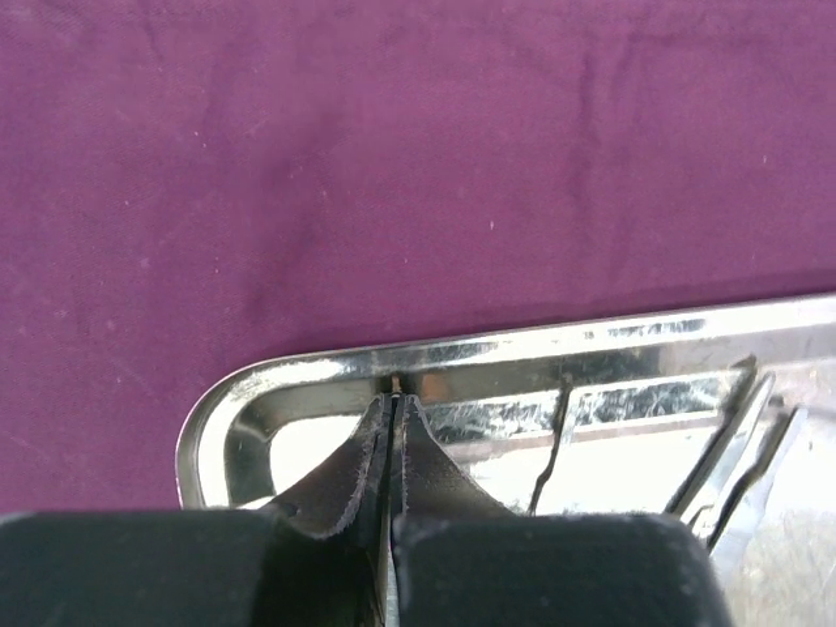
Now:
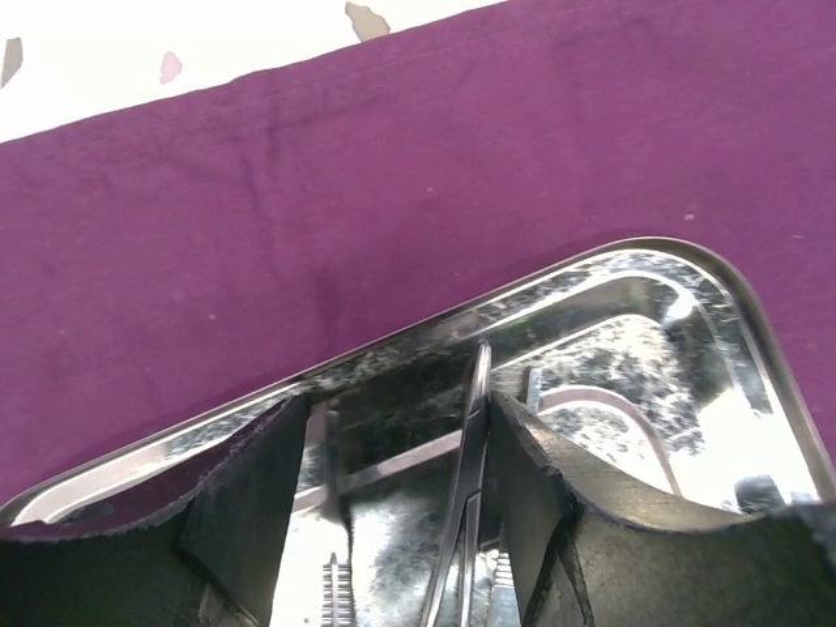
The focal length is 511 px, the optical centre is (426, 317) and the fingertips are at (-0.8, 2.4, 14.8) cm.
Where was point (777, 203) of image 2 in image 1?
out of view
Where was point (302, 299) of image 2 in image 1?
[597, 235]
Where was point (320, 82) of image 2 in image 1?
[704, 2]
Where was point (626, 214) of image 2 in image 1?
out of view
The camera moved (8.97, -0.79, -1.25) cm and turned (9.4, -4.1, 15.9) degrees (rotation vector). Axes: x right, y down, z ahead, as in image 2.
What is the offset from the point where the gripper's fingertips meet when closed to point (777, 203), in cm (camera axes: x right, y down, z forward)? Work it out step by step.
In image 1: out of view, so can't triangulate
Estimated depth ≈ 14.9 cm
Right of the camera ≈ 10.4 cm
Down from the camera ≈ -3.4 cm
Offset = (right, down, depth) − fingertips = (10.4, -3.4, 14.9) − (-0.8, 2.4, 14.8) = (11.2, -5.8, 0.1) cm
If I closed now, would that point be between the fingertips? no
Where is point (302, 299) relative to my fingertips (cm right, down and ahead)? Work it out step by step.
In image 1: (597, 235)
Lens distortion: small
Without the rotation = (597, 235) rotated by (-9.4, 4.1, -15.9) degrees = (616, 269)
Disparity in x = 616 − 302 = 314 px
Pixels from centre = 616 − 426 = 190 px
Depth = (focal length × move right − pixels from centre × move ahead) / disparity = (511 × 8.97 − 190 × (-1.25)) / 314 = (4583.67 − (-237.5)) / 314 = 4821.17 / 314 = 15.4 cm
Right of the camera = (x − centre x) × depth / focal length = (302 − 426) × 15.4 / 511 = -3.7 cm
Down from the camera = (y − centre y) × depth / focal length = (299 − 317) × 15.4 / 511 = -0.5 cm
Offset = (right, down, depth) − fingertips = (-3.7, -0.5, 15.4) − (-0.8, 2.4, 14.8) = (-2.9, -2.9, 0.6) cm
If I closed now, would that point be between the fingertips? no
